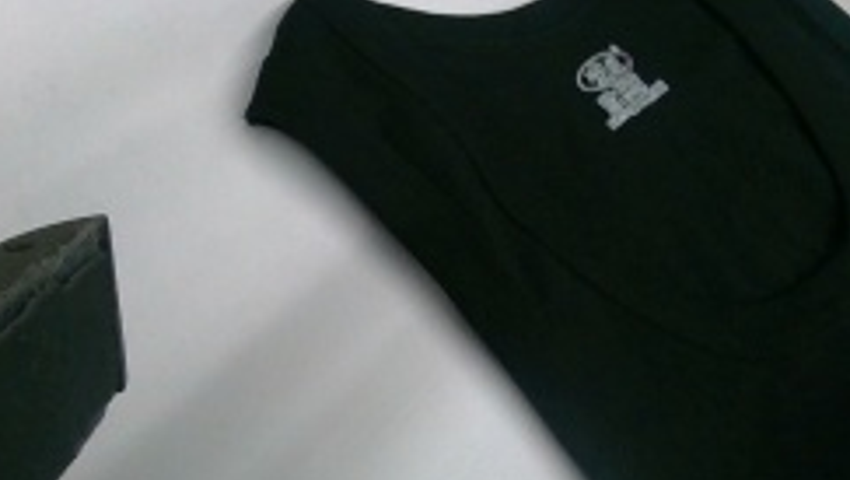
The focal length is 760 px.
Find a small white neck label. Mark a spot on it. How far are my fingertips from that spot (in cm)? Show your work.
Where the fingertips would meet: at (487, 243), depth ≈ 11.4 cm
Small white neck label: at (624, 89), depth ≈ 24.2 cm
Ahead = object depth − fingertip depth = 24.2 − 11.4 = 12.8 cm
Right of the fingertips ≈ 5.4 cm
Down from the fingertips ≈ -4.1 cm
Total distance = √(ahead² + right² + down²) = √(12.8² + 5.4² + (-4.1)²) = 14.5 cm
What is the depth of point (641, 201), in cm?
22.5
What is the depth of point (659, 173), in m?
0.231
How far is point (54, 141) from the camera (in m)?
0.188
